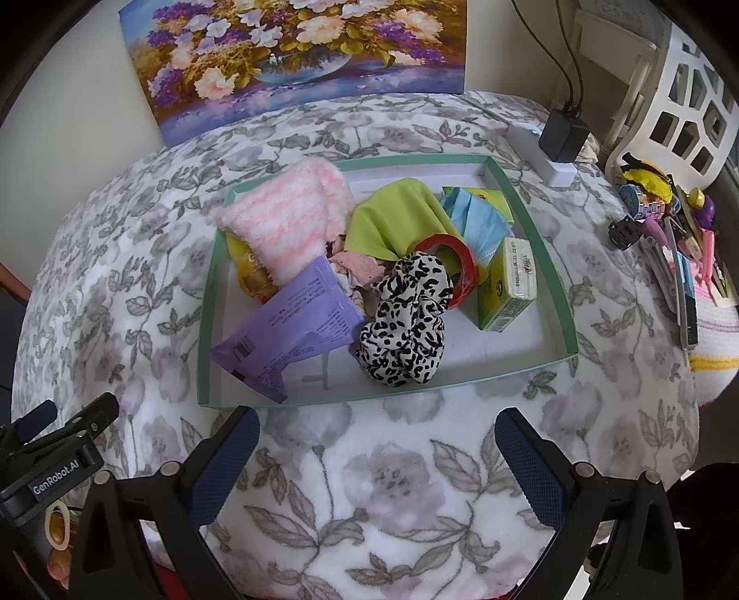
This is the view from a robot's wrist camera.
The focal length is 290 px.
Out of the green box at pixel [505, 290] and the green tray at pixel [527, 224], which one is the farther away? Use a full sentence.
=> In terms of distance to the camera, between the green box at pixel [505, 290] and the green tray at pixel [527, 224] the larger belongs to the green tray.
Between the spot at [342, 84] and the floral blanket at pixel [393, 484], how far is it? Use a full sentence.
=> A string stretched from the floral blanket at pixel [393, 484] to the spot at [342, 84] would measure 55.8 cm.
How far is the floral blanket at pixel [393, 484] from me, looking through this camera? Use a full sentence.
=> In camera coordinates, the floral blanket at pixel [393, 484] has a depth of 17.8 cm.
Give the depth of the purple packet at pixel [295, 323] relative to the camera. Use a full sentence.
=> Judging by eye, the purple packet at pixel [295, 323] is 16.9 cm from the camera.
